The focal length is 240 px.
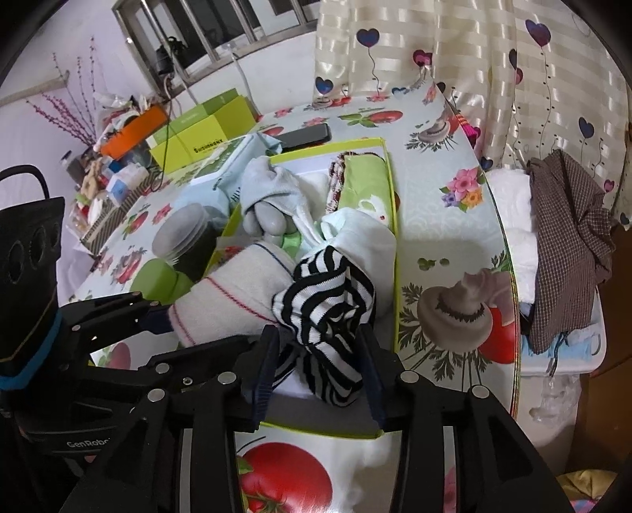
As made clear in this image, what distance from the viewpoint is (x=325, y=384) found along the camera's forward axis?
122mm

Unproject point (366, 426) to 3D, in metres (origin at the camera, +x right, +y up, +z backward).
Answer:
(0.030, -0.094, -0.120)

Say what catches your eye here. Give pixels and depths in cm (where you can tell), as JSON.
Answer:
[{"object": "checked cloth", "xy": [569, 245]}, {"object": "green-rimmed box", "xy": [396, 293]}, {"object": "black-and-white striped sock", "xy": [328, 312], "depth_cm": 11.2}]

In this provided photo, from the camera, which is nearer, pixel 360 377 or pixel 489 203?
pixel 360 377

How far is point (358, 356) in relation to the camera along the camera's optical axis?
109mm

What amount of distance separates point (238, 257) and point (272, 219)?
0.137ft

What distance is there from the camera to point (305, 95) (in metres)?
0.496

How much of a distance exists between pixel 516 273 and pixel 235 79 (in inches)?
30.75

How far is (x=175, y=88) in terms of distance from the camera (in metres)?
0.532

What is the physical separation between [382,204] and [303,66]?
499mm

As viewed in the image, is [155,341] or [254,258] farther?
[155,341]

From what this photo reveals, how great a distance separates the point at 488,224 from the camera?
0.155 meters

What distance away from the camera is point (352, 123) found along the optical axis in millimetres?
374

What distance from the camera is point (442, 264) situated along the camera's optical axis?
169 mm

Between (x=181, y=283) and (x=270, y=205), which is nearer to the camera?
(x=270, y=205)

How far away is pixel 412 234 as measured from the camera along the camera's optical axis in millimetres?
196

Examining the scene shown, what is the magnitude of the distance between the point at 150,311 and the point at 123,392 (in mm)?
68

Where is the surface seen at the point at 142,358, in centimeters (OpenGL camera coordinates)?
(-19.1, -9.9, -20.5)
